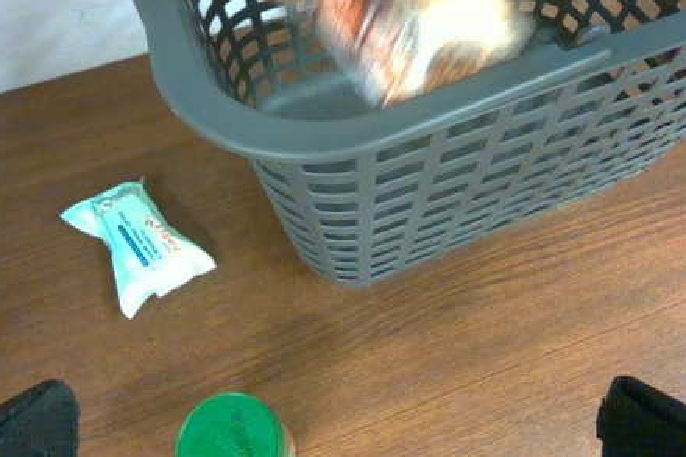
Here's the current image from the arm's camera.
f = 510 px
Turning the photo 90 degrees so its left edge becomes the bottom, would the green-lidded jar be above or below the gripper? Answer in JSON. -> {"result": "below"}
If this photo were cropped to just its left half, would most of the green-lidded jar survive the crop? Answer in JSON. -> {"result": "yes"}
